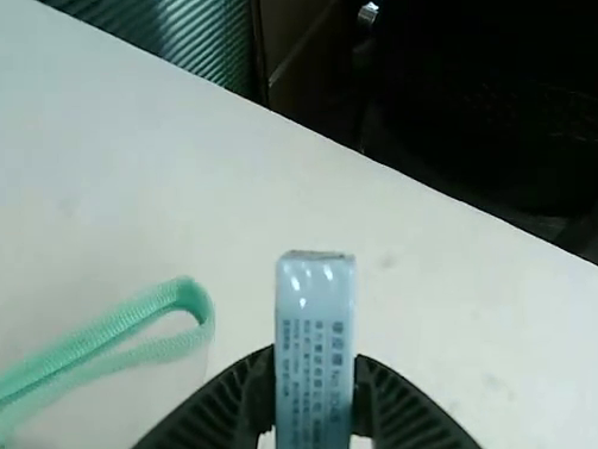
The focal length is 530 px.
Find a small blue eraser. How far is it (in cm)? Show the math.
Position in the image: (313, 281)
Edge pixels: (276, 396), (352, 397)
Size in the image = sqrt((352 - 276)**2 + (397 - 396)**2) = 76 px
Physical size ~ 1.8 cm
Distance = focal length * physical size / size in the image = 530 * 1.8 / 76 = 12.6 cm
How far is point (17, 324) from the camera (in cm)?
39.5
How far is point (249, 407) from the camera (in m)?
0.115
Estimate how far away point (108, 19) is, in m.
0.807
